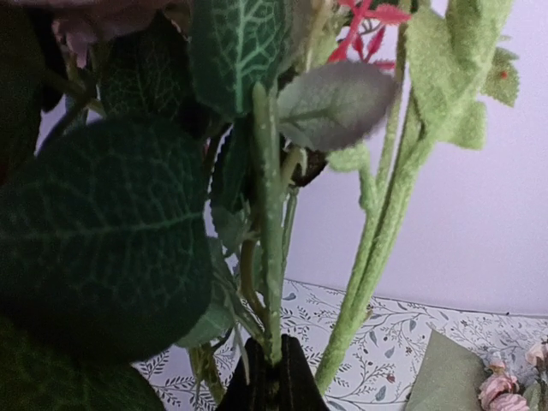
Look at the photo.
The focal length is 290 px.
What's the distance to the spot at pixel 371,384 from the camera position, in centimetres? The spot at pixel 371,384 sits about 35.7 cm away.
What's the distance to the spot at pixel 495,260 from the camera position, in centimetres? The spot at pixel 495,260 sits about 46.8 cm away.
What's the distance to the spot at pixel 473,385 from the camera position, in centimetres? The spot at pixel 473,385 sits about 35.6 cm away.
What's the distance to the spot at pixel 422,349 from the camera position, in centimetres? The spot at pixel 422,349 sits about 42.2 cm away.
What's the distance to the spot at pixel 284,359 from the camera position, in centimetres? The spot at pixel 284,359 sits about 7.7 cm away.
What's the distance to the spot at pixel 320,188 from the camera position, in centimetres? The spot at pixel 320,188 sits about 42.3 cm away.
